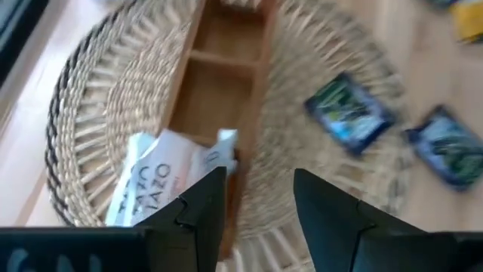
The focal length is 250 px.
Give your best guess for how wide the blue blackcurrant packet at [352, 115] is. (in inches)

About 2.9 in.

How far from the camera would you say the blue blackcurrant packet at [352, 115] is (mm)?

About 249 mm.

